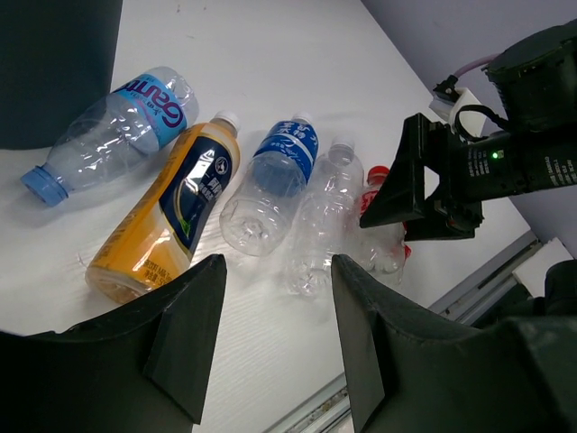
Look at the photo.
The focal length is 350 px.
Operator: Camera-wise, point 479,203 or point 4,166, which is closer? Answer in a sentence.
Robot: The closer one is point 4,166.
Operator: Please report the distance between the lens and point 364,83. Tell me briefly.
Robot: Around 60.6 cm.
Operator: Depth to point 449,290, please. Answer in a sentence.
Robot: The camera is 45.5 cm from point 449,290.
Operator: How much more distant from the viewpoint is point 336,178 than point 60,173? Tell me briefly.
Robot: By about 14.2 cm.
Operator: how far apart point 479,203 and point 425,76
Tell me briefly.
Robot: About 50.0 cm apart.
